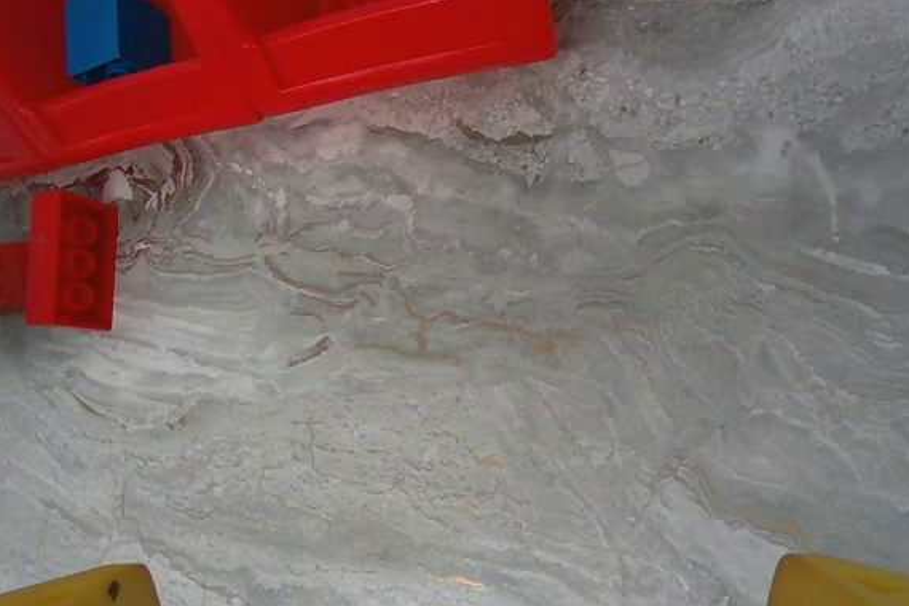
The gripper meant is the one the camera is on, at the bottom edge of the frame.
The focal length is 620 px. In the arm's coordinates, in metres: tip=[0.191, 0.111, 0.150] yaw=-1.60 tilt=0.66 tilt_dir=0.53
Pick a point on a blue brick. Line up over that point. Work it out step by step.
Blue brick: pixel (117, 34)
Spot straight below the gripper: (612, 492)
Error right in the picture ≈ -0.200 m
Error up in the picture ≈ 0.200 m
Picture right, in the arm's axes = (cos(yaw), sin(yaw)) = (cos(-1.60), sin(-1.60)) = (-0.029, -1.000)
Picture up, in the arm's axes = (-sin(yaw), cos(yaw)) = (1.000, -0.029)
Move = error right · picture right + error up · picture up = -0.200 · (-0.029, -1.000) + 0.200 · (1.000, -0.029) = (0.206, 0.194) m
Target = tip + move = (0.191, 0.111) + (0.206, 0.194) = (0.397, 0.305) m
Length of the move = √(0.206² + 0.194²) = 0.283 m
Lined up before moving (within 0.02 m)? 0.283 ≥ 0.02, so no
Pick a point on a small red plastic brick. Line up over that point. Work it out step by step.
Small red plastic brick: pixel (70, 267)
Spot straight below the gripper: (612, 492)
Error right in the picture ≈ -0.241 m
Error up in the picture ≈ 0.102 m
Picture right, in the arm's axes = (cos(yaw), sin(yaw)) = (cos(-1.60), sin(-1.60)) = (-0.029, -1.000)
Picture up, in the arm's axes = (-sin(yaw), cos(yaw)) = (1.000, -0.029)
Move = error right · picture right + error up · picture up = -0.241 · (-0.029, -1.000) + 0.102 · (1.000, -0.029) = (0.109, 0.238) m
Target = tip + move = (0.191, 0.111) + (0.109, 0.238) = (0.300, 0.349) m
Length of the move = √(0.109² + 0.238²) = 0.262 m
Lined up before moving (within 0.02 m)? 0.262 ≥ 0.02, so no
